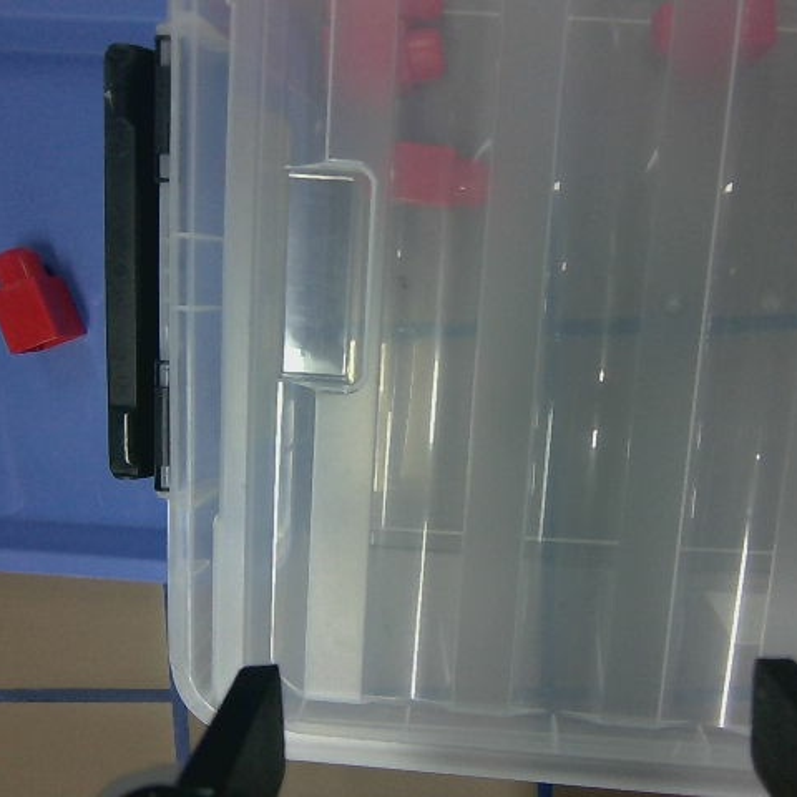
Prompt: by how far is the black bar near 130,266 above or below the gripper axis in the wrist cam image
Response: Moving 9.4 centimetres up aligns it.

Prompt: find the forward offset of the black bar near 130,266 from the fingertips along the gripper's pointing direction
Response: The black bar near 130,266 is 15.7 centimetres ahead.

Prompt: Does the black bar near 130,266 sit on the left-hand side of the gripper in this picture?
Response: yes

